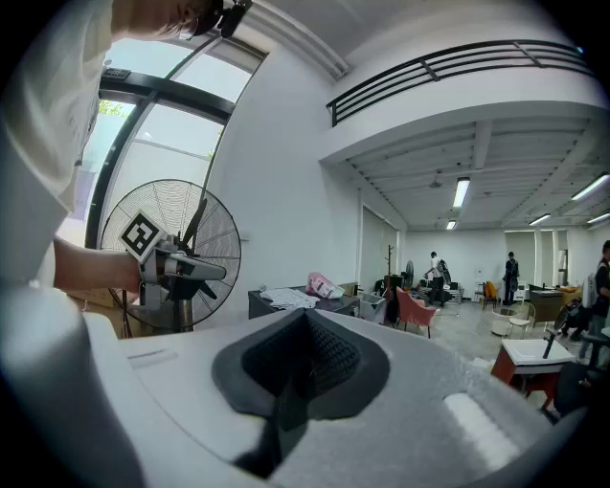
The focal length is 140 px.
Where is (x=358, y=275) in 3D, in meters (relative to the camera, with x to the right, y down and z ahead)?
(0.911, 0.533, 2.359)

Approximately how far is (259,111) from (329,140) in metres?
0.919

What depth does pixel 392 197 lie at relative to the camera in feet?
9.778

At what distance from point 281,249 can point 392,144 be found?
1.909 metres

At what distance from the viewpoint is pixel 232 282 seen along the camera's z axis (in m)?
0.849

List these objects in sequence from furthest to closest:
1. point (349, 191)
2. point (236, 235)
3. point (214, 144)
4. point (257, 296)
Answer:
point (349, 191) > point (214, 144) > point (236, 235) > point (257, 296)

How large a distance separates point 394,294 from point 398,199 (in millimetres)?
2169

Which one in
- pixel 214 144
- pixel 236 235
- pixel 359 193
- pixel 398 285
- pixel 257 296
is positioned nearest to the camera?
pixel 257 296

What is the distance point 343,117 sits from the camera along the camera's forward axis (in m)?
1.650

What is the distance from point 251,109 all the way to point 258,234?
4.227 ft

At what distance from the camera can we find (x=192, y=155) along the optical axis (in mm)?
996

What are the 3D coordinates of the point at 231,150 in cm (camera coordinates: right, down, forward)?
(-62.5, -78.5, 102.0)

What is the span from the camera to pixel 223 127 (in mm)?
1028

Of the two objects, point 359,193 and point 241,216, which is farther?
point 359,193

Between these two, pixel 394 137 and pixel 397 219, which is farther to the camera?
pixel 397 219

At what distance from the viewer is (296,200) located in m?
1.499

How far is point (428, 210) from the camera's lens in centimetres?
319.0

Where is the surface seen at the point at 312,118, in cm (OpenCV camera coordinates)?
(10.5, -178.5, 166.0)

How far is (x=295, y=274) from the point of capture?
1.503 metres

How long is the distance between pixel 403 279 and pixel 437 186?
206.0cm

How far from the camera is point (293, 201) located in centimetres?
147.8

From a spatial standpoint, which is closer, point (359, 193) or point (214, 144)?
point (214, 144)

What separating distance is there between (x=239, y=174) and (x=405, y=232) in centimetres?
601.6
